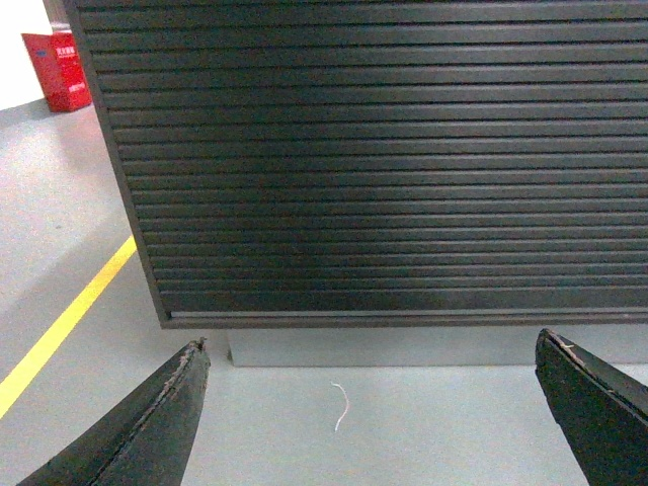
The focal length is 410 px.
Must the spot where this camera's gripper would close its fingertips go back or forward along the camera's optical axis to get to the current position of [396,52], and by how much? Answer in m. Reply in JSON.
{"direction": "forward", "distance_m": 0.373}

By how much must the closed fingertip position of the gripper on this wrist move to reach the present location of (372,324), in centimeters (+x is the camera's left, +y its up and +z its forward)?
(-5.7, -10.0, 58.8)

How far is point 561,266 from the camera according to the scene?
0.626 metres

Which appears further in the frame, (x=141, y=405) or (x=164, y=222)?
(x=164, y=222)

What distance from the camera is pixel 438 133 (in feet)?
1.698

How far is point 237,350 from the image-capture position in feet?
2.622

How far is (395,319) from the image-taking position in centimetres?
68.7

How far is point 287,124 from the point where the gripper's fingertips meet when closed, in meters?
0.460

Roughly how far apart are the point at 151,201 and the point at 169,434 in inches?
21.76

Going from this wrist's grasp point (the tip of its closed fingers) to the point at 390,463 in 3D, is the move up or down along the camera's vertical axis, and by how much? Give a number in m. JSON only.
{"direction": "down", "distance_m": 0.314}

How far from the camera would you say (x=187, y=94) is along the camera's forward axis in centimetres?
51.2

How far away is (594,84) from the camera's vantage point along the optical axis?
0.484 metres

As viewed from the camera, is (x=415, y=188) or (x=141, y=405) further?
(x=415, y=188)

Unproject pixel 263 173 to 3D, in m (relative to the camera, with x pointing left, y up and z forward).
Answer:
(0.092, 0.104, 0.541)

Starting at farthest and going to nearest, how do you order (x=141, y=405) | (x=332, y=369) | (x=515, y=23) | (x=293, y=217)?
1. (x=332, y=369)
2. (x=293, y=217)
3. (x=515, y=23)
4. (x=141, y=405)

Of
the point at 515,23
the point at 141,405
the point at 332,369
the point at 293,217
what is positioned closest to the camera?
the point at 141,405

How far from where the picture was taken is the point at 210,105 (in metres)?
0.515

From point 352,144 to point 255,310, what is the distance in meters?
0.318

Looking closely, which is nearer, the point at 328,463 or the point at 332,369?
the point at 328,463

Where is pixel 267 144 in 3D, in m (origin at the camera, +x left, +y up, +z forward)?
(0.083, 0.138, 0.522)

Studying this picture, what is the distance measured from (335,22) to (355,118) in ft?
0.358

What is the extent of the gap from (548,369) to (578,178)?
1.778 feet

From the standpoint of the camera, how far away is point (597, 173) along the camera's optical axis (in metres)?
0.539

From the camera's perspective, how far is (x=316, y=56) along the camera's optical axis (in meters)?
0.476

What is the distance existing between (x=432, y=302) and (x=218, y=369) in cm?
46.9

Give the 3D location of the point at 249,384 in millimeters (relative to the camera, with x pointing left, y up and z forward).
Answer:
(165, -263, 808)

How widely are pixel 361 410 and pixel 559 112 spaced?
569mm
